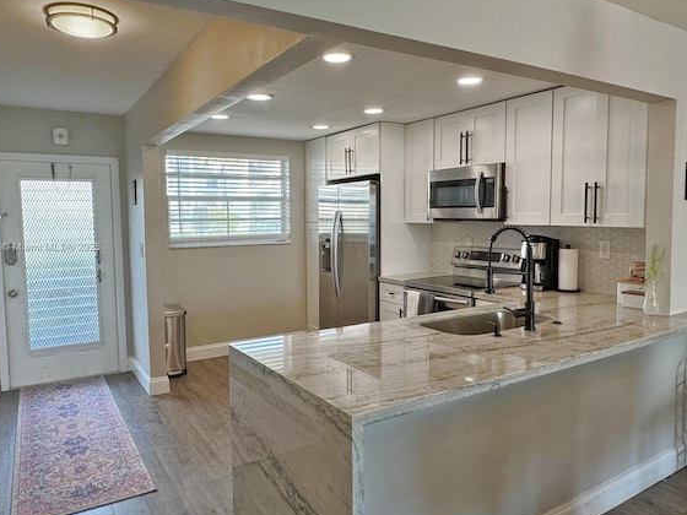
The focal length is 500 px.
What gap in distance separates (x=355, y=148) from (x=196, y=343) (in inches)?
101

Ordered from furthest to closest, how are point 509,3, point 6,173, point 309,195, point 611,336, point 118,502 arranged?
1. point 309,195
2. point 6,173
3. point 118,502
4. point 611,336
5. point 509,3

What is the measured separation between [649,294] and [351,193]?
2.62 meters

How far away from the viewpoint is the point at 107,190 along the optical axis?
4626 millimetres

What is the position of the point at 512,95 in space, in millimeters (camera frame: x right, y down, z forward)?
(1183, -1143, 3505)

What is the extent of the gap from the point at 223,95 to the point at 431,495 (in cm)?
199

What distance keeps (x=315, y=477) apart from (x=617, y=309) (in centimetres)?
207

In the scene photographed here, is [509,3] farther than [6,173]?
No

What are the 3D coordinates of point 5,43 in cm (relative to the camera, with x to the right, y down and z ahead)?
(-188, -119, 271)

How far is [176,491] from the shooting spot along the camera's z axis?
8.97 feet

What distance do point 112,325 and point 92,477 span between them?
2.11 metres

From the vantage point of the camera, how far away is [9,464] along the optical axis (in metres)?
3.03

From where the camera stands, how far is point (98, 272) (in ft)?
15.2

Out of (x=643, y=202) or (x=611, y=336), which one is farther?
(x=643, y=202)

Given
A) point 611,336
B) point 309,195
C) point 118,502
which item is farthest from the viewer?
point 309,195

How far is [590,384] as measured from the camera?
239cm

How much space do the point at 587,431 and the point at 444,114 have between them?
2.68 metres

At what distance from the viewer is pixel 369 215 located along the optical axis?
4.48 meters

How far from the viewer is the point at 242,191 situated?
17.5 feet

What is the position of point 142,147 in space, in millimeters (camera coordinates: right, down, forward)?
(-1610, -882, 3959)

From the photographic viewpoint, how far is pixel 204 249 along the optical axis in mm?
5131

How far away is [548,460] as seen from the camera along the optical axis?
2.27 meters

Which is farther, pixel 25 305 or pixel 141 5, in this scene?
pixel 25 305
